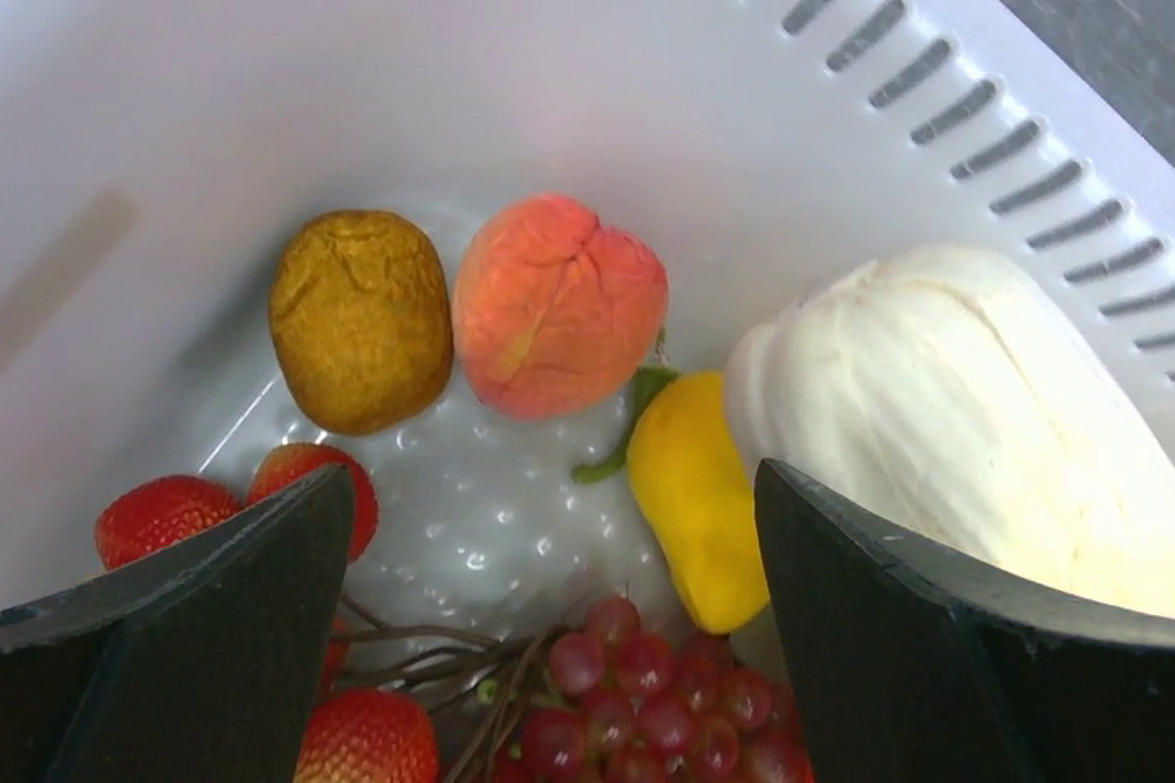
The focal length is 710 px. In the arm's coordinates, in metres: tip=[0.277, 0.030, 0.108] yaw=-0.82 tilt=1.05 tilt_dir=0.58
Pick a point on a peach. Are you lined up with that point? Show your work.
Peach: pixel (562, 289)
Going straight down, the gripper lands at: (476, 487)
Error right in the picture ≈ 0.013 m
Error up in the picture ≈ 0.052 m
Picture right, in the arm's axes = (cos(yaw), sin(yaw)) = (cos(-0.82), sin(-0.82)) = (0.682, -0.731)
Picture up, in the arm's axes = (-sin(yaw), cos(yaw)) = (0.731, 0.682)
Move = error right × picture right + error up × picture up = 0.013 × (0.682, -0.731) + 0.052 × (0.731, 0.682) = (0.047, 0.026) m
Target = tip + move = (0.277, 0.030) + (0.047, 0.026) = (0.324, 0.056) m
Distance to move = √(0.047² + 0.026²) = 0.054 m
Lined up (within 0.02 m)? 0.054 ≥ 0.02, so no
